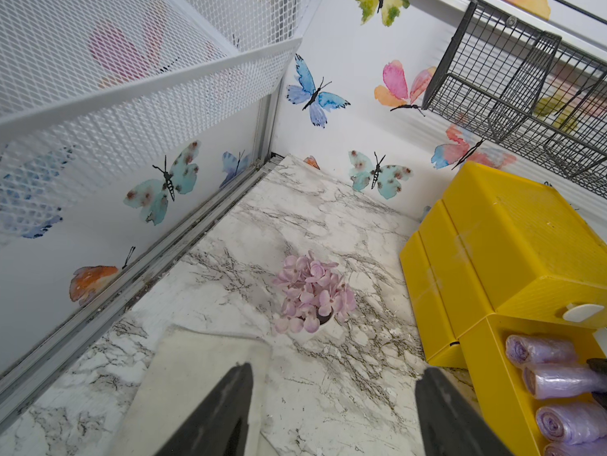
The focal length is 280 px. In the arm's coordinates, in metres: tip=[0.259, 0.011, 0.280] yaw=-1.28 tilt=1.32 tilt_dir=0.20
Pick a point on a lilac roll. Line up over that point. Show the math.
Lilac roll: pixel (579, 422)
Going straight down, the gripper lands: below the image
Error right in the image ≈ 0.347 m
Error up in the image ≈ 0.048 m
Image right, in the arm's axes = (cos(yaw), sin(yaw)) = (cos(-1.28), sin(-1.28)) = (0.287, -0.958)
Image up, in the arm's axes = (-sin(yaw), cos(yaw)) = (0.958, 0.287)
Move = error right * image right + error up * image up = 0.347 * (0.287, -0.958) + 0.048 * (0.958, 0.287) = (0.146, -0.319) m
Goal = tip + move = (0.259, 0.011) + (0.146, -0.319) = (0.405, -0.308) m
Distance to move = sqrt(0.146^2 + (-0.319)^2) = 0.351 m
Lined up before the move (within 0.02 m)? 0.351 >= 0.02, so no
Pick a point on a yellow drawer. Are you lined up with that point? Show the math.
Yellow drawer: pixel (544, 263)
Going straight down, the gripper lands: below the image
Error right in the image ≈ 0.250 m
Error up in the image ≈ 0.148 m
Image right, in the arm's axes = (cos(yaw), sin(yaw)) = (cos(-1.28), sin(-1.28)) = (0.287, -0.958)
Image up, in the arm's axes = (-sin(yaw), cos(yaw)) = (0.958, 0.287)
Move = error right * image right + error up * image up = 0.250 * (0.287, -0.958) + 0.148 * (0.958, 0.287) = (0.214, -0.197) m
Goal = tip + move = (0.259, 0.011) + (0.214, -0.197) = (0.473, -0.186) m
Distance to move = sqrt(0.214^2 + (-0.197)^2) = 0.291 m
Lined up (within 0.02 m)? 0.291 >= 0.02, so no
